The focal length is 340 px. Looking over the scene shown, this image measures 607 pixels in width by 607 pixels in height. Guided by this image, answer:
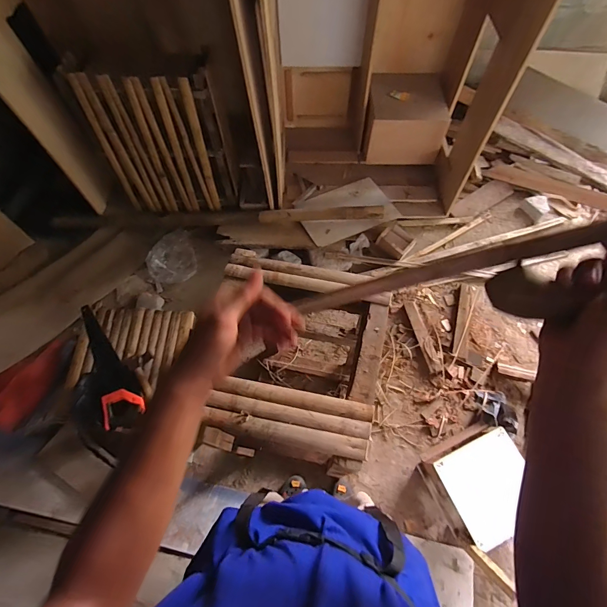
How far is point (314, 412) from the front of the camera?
27.93 inches

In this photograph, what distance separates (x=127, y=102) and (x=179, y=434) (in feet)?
4.648

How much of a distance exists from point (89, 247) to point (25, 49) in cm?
83.0

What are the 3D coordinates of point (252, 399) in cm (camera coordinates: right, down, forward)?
(-10.5, 19.9, 71.9)

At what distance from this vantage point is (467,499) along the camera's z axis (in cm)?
112.0

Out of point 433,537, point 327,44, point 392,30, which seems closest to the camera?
point 433,537

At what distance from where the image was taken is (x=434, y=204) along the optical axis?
71.81 inches

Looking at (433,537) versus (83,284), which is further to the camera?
(83,284)

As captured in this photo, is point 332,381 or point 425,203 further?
point 425,203

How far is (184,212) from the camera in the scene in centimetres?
177.3

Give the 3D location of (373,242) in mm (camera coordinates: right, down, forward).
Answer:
(366, -317, 1747)

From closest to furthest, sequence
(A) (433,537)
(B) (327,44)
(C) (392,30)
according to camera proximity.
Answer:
1. (A) (433,537)
2. (C) (392,30)
3. (B) (327,44)

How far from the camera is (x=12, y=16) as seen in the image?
4.162ft

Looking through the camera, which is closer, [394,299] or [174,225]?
[394,299]

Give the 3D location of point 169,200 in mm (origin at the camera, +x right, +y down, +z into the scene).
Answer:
(-670, -521, 1724)

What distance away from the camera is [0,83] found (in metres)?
1.314

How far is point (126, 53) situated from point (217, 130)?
1.534 feet

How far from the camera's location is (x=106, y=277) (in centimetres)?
178.2

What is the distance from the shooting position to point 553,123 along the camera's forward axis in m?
1.967

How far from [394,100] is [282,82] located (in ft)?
2.093

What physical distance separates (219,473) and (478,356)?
1186 millimetres

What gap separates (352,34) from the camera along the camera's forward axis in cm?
167.9

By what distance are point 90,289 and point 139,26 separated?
3.901ft
